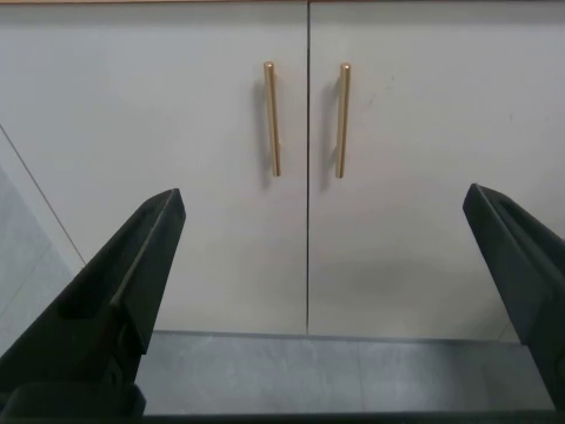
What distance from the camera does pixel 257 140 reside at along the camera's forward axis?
1.457ft

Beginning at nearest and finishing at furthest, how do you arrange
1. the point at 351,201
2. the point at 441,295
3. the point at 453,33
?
1. the point at 453,33
2. the point at 351,201
3. the point at 441,295

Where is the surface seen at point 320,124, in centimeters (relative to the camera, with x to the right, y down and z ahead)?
(4.1, -9.3, 41.1)

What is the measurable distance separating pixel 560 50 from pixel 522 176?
5.79 inches

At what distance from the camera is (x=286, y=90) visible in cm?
38.9

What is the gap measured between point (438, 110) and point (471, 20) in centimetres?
8.7

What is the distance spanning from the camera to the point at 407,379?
771 millimetres

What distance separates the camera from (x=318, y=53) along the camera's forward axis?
358mm

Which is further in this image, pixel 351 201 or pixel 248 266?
pixel 248 266

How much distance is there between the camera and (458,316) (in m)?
0.64

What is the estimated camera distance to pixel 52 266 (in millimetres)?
634

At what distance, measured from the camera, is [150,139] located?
18.13 inches

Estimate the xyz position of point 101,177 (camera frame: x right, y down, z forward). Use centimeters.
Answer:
(-23.7, -4.5, 51.4)

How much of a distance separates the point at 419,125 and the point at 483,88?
0.07 meters

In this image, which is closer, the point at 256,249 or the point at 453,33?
the point at 453,33

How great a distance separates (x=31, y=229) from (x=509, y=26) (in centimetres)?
65.6

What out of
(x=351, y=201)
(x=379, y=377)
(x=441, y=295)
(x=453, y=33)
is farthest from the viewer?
(x=379, y=377)

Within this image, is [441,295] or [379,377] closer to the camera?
[441,295]

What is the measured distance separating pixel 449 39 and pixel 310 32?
12.6cm

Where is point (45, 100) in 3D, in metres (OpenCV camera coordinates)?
(-0.263, -0.123, 0.437)

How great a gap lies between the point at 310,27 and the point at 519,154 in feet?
0.90

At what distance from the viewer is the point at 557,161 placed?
426 mm

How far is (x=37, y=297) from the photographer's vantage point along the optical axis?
1.985 ft
